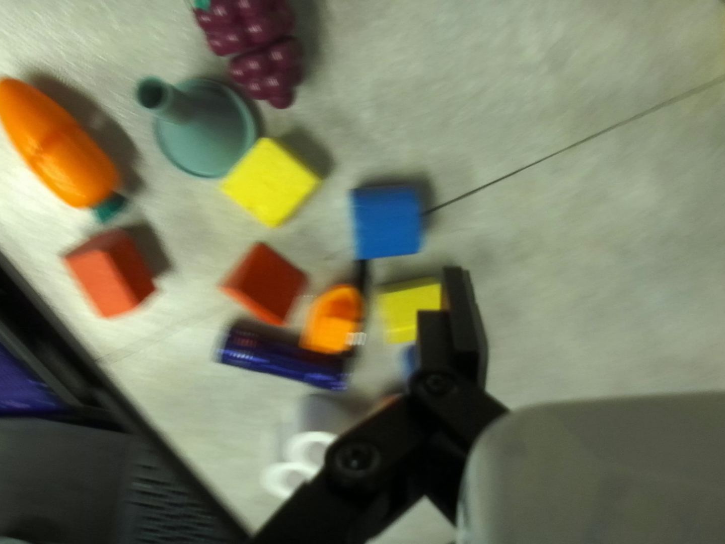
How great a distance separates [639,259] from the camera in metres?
0.39

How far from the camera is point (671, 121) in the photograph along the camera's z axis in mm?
344

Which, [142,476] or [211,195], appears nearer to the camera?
[211,195]

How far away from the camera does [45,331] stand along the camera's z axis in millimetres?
355

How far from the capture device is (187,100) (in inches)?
10.78

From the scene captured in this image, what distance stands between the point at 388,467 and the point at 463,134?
273mm

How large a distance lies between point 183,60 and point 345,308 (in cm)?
17.0

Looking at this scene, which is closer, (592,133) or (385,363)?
(592,133)

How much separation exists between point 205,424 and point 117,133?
8.36 inches

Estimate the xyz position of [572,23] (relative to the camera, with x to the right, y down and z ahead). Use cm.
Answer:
(12.4, -14.7, 31.2)

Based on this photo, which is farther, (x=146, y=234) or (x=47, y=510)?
(x=47, y=510)

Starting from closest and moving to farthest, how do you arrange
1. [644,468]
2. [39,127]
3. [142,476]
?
[644,468], [39,127], [142,476]

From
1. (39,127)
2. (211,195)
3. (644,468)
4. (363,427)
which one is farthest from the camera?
(211,195)

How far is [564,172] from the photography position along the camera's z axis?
350 mm

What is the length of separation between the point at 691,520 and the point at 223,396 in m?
0.36

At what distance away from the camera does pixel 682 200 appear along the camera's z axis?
1.213ft

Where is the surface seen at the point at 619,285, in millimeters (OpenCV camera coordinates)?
(193, 10, 393)

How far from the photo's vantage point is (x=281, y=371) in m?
0.36

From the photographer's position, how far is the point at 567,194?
0.36 meters

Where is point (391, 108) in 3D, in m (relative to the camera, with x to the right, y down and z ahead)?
(0.018, -0.098, 0.321)

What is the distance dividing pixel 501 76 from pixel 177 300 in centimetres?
24.8

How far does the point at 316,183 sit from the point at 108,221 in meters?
0.13

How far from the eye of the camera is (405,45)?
30.7 cm
